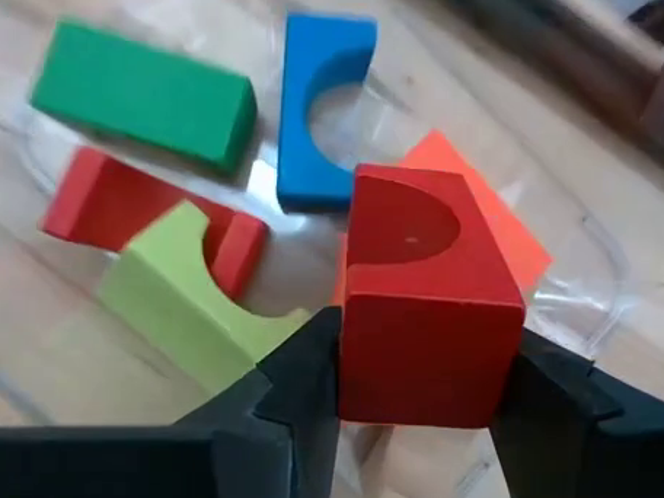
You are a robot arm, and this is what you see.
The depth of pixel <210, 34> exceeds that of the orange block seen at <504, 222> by 3.2 centimetres.
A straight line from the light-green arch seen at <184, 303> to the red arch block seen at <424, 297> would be 8.8 centimetres long.
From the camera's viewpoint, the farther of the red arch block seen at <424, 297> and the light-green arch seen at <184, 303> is the light-green arch.
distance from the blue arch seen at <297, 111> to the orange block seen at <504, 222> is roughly 7.8 centimetres
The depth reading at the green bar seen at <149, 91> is 15.5 centimetres.
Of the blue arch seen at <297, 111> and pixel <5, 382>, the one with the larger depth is pixel <5, 382>.
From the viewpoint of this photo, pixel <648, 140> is 19.3 centimetres away.
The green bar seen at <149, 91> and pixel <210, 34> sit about 4.9 centimetres from each other.
